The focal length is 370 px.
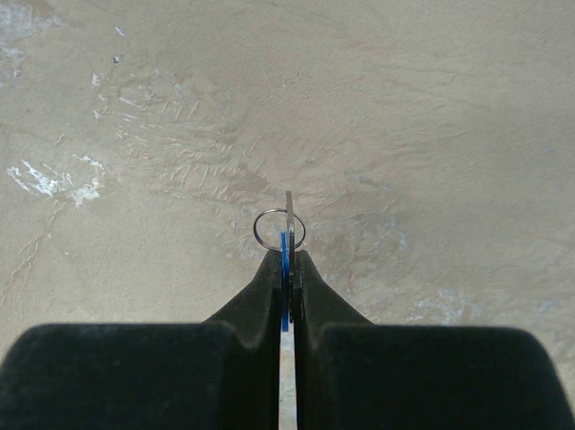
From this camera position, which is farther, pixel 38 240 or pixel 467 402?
pixel 38 240

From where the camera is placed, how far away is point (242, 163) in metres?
0.186

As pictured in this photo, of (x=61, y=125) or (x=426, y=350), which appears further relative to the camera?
(x=61, y=125)

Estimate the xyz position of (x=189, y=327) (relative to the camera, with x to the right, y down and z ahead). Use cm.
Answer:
(-0.9, 1.0, 3.5)

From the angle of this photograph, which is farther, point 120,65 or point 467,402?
point 120,65

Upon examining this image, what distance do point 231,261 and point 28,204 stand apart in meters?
0.106

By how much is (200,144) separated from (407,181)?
105mm

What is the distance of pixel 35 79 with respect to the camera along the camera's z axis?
0.590 feet

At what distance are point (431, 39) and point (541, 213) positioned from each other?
10.5cm

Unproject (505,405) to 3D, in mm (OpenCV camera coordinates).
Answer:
(18, 16, 30)

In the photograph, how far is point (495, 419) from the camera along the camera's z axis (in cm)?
2.9

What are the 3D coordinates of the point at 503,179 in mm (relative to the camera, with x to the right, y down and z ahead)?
(110, -18, 189)

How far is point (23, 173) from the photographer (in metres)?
0.185

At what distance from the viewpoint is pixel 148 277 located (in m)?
0.192

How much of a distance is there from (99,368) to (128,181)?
6.66 inches

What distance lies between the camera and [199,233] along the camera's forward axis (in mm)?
190

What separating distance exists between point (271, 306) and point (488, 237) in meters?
0.149

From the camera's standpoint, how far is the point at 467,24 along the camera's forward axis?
0.588 ft

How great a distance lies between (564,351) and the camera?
200 mm

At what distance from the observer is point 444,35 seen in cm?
18.0
